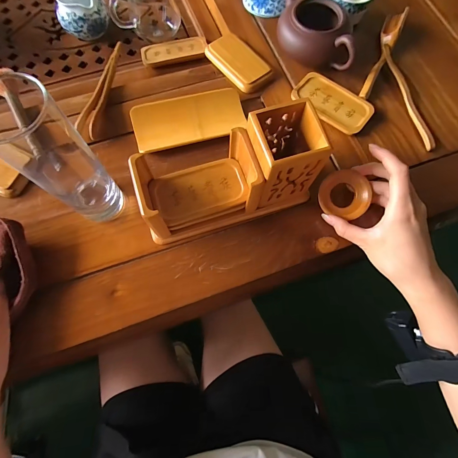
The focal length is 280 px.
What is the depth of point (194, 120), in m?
0.37
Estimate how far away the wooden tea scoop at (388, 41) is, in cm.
40.9
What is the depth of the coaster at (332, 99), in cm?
39.0
